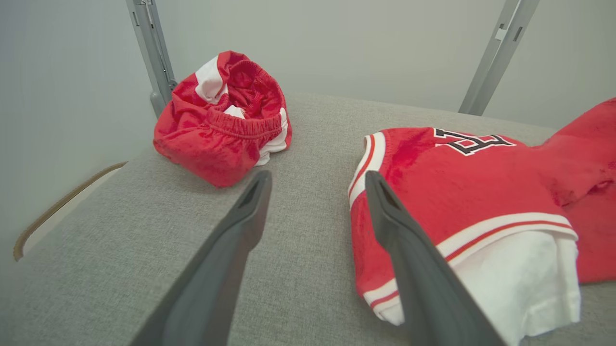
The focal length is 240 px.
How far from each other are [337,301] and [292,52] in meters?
0.698

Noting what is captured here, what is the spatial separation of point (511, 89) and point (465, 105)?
12.1 centimetres

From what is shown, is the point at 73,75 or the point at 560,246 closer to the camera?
the point at 560,246

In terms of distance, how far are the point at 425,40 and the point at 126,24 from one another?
78.2 cm

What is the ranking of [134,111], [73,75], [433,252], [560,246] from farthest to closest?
[134,111] → [73,75] → [560,246] → [433,252]

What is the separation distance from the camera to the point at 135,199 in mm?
235

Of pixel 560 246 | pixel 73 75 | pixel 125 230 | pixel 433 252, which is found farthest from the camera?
pixel 73 75

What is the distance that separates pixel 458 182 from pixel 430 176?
0.069ft

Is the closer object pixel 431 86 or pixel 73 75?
pixel 73 75

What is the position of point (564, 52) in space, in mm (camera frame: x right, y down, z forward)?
(670, -300, 570)

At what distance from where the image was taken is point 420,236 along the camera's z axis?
72 millimetres

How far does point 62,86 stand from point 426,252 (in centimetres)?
69.1

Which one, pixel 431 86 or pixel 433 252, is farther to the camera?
pixel 431 86

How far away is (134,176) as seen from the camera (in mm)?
264

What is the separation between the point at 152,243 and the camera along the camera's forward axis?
0.196 meters

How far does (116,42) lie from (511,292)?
0.821 metres

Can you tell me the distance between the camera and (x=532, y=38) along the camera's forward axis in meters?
0.571

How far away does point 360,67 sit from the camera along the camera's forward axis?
2.274 feet

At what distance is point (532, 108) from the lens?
667 mm

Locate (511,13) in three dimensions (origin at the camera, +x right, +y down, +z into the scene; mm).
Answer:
(508, -383, 553)

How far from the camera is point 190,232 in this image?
0.669ft

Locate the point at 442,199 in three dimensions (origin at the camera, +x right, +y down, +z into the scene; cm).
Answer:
(10.6, 2.6, 18.2)

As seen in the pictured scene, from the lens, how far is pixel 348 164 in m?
0.275
